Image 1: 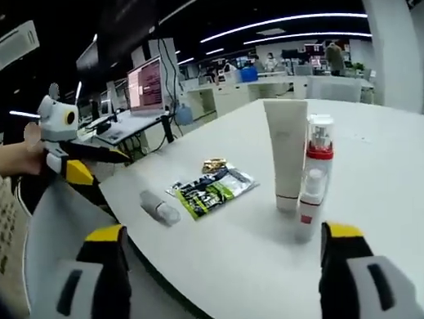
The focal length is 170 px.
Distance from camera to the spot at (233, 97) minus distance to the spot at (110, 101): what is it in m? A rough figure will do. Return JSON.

{"answer_m": 1.5}

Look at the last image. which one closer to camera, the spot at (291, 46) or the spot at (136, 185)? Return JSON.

{"answer": "spot at (136, 185)"}

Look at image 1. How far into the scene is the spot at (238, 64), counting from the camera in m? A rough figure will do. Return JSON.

{"answer_m": 4.6}

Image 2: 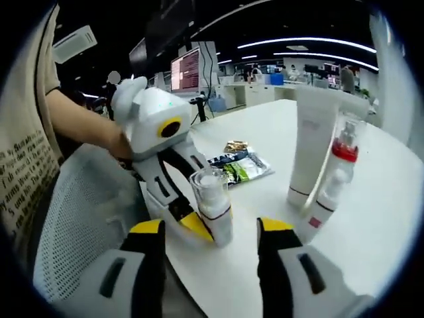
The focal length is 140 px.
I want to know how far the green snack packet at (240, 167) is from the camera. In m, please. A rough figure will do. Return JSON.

{"answer_m": 0.3}

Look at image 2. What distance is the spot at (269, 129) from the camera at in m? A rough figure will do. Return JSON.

{"answer_m": 0.5}

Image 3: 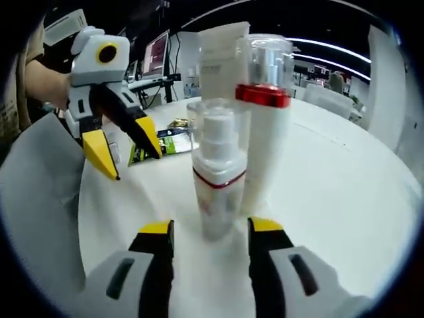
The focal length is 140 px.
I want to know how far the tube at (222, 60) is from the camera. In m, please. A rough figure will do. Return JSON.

{"answer_m": 0.1}

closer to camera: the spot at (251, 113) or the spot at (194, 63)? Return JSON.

{"answer": "spot at (251, 113)"}

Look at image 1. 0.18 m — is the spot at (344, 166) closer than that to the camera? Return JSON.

{"answer": false}

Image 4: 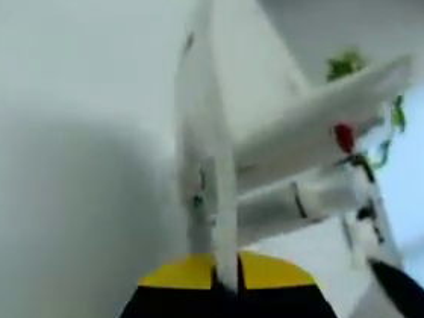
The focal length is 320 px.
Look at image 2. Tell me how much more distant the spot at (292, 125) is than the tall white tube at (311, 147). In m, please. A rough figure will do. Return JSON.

{"answer_m": 0.3}

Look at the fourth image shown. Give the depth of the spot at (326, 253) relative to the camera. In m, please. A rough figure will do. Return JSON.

{"answer_m": 0.6}

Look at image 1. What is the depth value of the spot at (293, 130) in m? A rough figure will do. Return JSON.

{"answer_m": 0.2}

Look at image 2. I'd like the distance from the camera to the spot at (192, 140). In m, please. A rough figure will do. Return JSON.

{"answer_m": 0.2}

